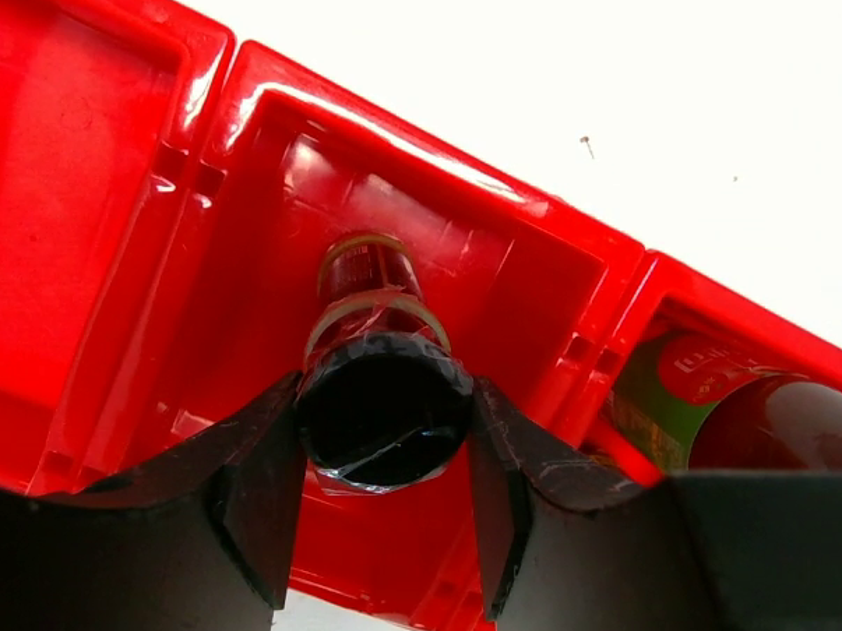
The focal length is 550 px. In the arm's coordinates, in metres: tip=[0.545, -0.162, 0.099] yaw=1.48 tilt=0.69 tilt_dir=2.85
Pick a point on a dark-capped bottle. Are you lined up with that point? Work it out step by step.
Dark-capped bottle: at (367, 281)
Where the gripper would land if lowered vertically: (388, 386)
Offset right in the image ~ -0.002 m
Offset up in the image ~ 0.025 m
Image right, in the arm's axes = (cos(yaw), sin(yaw)) = (cos(1.48), sin(1.48)) = (0.091, 0.996)
Image up, in the arm's axes = (-sin(yaw), cos(yaw)) = (-0.996, 0.091)
Move = offset right * image right + offset up * image up = -0.002 * (0.091, 0.996) + 0.025 * (-0.996, 0.091) = (-0.025, 0.000) m
Target = tip + move = (0.545, -0.162) + (-0.025, 0.000) = (0.520, -0.162) m
Distance to move = sqrt((-0.025)**2 + 0.000**2) = 0.025 m
Lined up (within 0.02 m)? 0.025 >= 0.02, so no
